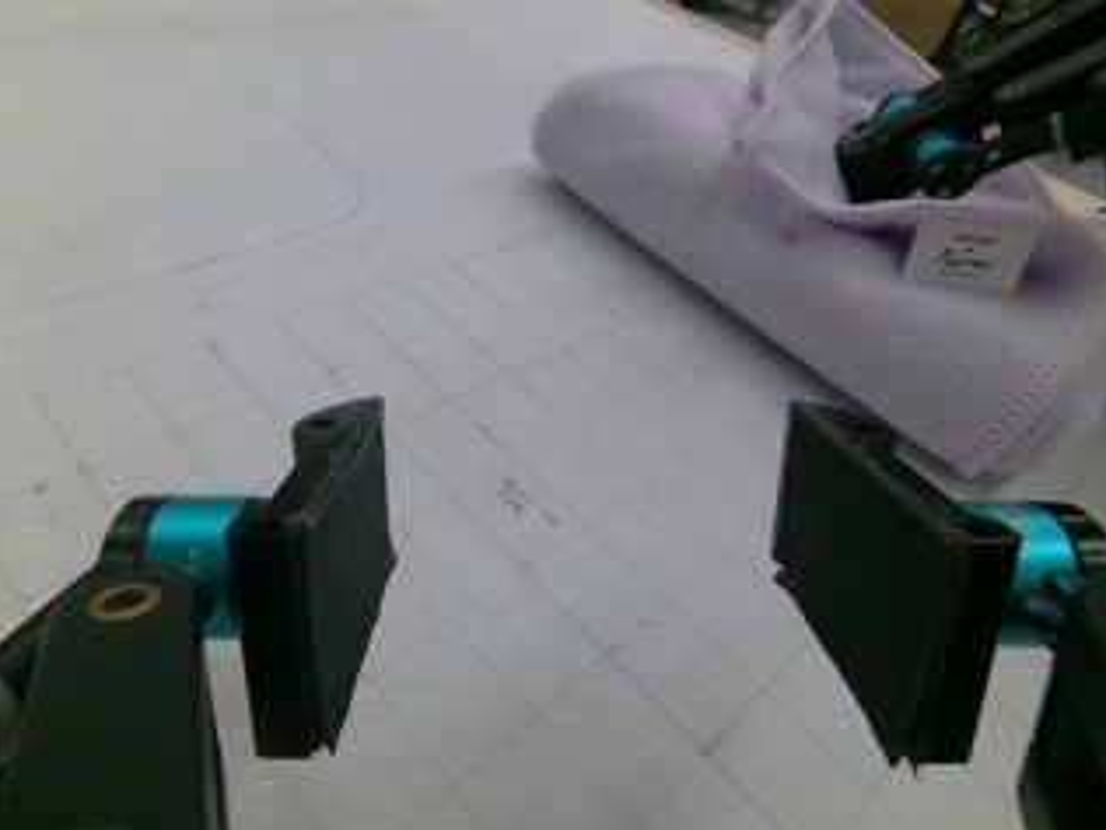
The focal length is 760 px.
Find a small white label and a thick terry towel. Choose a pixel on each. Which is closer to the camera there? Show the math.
Small white label: at (971, 257), depth ~ 19.7 cm
Thick terry towel: at (694, 148), depth ~ 23.7 cm
Comparison: 19.7 < 23.7
Closer: small white label
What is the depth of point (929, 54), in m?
2.436
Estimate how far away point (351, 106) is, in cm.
30.2
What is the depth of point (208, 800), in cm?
4.8
